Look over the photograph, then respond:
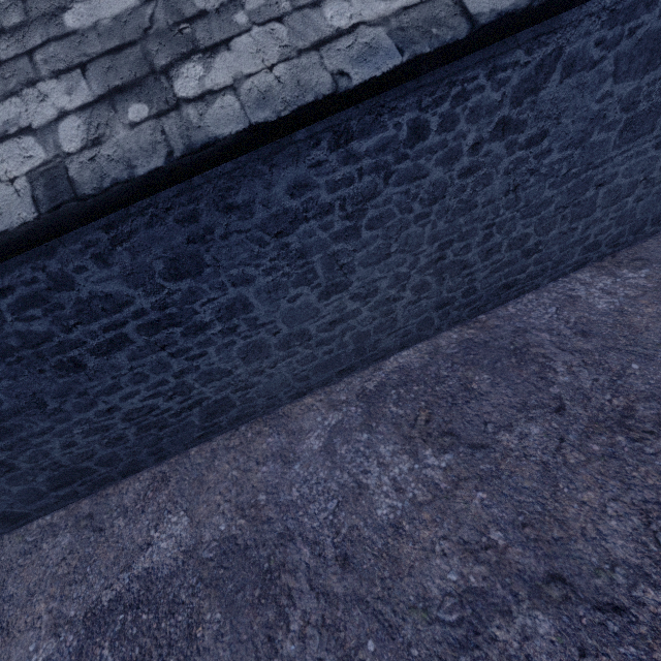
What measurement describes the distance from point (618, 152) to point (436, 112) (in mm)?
2214

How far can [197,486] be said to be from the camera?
3.72 metres

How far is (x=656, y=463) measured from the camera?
2572 mm

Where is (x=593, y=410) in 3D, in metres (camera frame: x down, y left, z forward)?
(0.72, -2.38, 2.99)

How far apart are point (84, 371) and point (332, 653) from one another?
3.13 m

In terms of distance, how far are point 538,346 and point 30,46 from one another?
5.12 m

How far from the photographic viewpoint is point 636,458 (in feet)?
8.64

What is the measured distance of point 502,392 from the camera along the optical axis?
3.38m

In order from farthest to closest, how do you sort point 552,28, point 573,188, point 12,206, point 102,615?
point 573,188 > point 102,615 > point 552,28 > point 12,206

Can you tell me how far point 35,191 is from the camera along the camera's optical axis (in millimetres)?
2213

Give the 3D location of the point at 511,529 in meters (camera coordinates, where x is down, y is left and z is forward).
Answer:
(1.54, -1.40, 2.56)

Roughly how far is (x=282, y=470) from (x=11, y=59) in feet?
13.2

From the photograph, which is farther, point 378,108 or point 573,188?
point 573,188

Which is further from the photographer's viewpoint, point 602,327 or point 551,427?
point 602,327

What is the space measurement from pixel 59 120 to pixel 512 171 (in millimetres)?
3749

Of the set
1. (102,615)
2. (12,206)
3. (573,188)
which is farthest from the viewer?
(573,188)

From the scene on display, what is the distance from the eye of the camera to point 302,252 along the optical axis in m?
3.06

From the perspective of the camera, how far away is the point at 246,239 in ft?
9.32

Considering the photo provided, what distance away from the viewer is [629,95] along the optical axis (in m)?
3.07

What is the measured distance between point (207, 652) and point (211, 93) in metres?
4.18

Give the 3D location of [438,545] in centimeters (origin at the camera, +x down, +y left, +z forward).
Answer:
(172, -86, 263)

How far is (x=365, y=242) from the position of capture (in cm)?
318

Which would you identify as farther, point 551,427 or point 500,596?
point 551,427
